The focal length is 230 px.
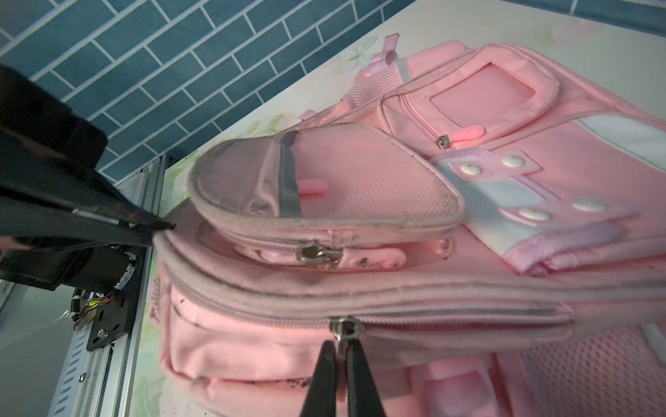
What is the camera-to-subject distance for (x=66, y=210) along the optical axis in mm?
96

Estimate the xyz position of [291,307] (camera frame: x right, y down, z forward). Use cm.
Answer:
(-1.9, 3.3, 9.2)

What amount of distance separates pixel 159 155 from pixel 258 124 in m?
0.290

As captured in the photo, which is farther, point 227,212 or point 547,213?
point 547,213

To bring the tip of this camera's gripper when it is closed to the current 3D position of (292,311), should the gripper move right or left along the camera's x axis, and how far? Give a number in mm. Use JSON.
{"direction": "left", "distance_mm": 17}

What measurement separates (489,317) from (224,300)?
0.361 feet

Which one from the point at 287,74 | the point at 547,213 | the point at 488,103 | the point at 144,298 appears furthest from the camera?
the point at 287,74

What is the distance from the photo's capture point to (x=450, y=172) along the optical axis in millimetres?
178

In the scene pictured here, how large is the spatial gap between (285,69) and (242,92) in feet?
0.377

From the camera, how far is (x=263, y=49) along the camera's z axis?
51.2 cm

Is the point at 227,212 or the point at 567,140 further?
the point at 567,140

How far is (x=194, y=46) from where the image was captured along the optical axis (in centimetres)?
46.6

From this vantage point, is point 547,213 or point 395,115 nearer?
point 547,213

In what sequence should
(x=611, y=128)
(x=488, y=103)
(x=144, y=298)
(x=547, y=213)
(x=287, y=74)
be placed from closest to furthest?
(x=547, y=213) < (x=611, y=128) < (x=488, y=103) < (x=144, y=298) < (x=287, y=74)

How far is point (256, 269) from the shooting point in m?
0.103

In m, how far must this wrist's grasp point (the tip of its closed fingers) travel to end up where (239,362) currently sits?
0.047

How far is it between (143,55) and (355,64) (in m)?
0.406

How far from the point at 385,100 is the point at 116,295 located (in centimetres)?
47.3

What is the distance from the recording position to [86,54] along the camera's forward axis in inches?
16.51

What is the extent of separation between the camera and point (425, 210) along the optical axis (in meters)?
0.121

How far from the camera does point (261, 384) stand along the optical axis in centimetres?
10.7

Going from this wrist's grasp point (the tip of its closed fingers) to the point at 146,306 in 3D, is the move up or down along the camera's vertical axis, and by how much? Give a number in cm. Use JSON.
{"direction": "down", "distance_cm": 6.9}

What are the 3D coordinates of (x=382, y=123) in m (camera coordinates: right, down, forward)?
(0.051, -0.103, 0.273)

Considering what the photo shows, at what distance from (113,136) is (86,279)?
1.112 feet

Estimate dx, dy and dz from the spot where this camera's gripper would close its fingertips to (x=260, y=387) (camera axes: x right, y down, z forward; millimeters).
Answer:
(-35, 21, 12)

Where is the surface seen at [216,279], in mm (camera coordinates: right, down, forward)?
(-52, 24, 99)

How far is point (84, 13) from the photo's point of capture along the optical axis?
1.274 feet
